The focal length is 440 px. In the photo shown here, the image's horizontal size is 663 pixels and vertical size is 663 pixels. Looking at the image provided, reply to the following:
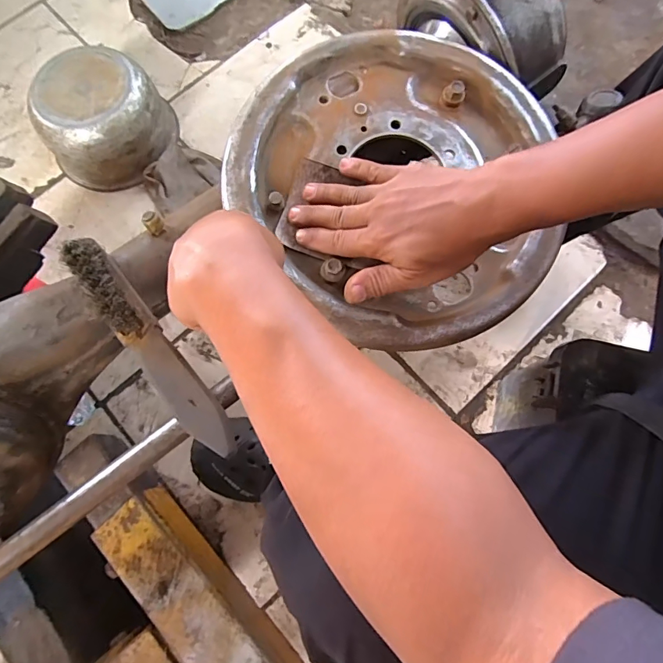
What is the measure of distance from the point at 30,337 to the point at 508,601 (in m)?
0.398

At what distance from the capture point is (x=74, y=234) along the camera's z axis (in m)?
0.792

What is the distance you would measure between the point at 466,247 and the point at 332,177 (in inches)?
5.64

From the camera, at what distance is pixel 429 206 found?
1.028 feet

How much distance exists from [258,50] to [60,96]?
15.04 inches

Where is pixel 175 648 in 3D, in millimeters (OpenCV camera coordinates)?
(-168, 341, 470)

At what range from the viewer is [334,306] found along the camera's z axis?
359 millimetres

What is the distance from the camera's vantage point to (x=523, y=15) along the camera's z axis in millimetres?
421

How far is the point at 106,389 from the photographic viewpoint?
0.713m

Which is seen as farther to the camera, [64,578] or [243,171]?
[64,578]

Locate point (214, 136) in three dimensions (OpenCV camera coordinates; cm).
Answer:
(-22.4, -37.1, 83.4)

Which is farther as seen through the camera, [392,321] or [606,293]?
[606,293]

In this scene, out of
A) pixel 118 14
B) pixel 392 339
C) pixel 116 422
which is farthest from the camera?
pixel 118 14

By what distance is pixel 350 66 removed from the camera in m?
0.416

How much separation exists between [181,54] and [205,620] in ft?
3.197

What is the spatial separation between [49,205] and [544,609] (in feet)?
3.079

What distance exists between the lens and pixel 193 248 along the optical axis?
0.749ft

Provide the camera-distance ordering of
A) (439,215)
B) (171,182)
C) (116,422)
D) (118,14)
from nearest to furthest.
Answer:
(439,215), (116,422), (171,182), (118,14)

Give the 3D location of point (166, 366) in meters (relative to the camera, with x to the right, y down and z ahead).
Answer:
(-0.133, 0.028, 0.351)

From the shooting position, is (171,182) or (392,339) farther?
(171,182)

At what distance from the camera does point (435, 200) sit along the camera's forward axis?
0.313 m

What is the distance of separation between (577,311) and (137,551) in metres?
0.728

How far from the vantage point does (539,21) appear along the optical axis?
425mm
